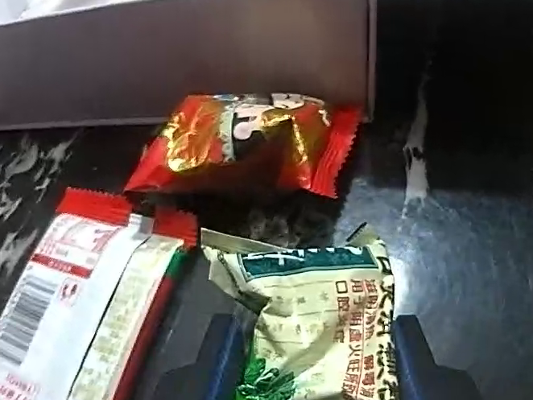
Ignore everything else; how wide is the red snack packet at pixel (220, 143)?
30 millimetres.
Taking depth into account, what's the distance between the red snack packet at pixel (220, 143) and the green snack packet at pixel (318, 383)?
73 millimetres.
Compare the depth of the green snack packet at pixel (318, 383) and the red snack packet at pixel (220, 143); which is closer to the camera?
The green snack packet.
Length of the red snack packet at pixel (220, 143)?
63 millimetres.
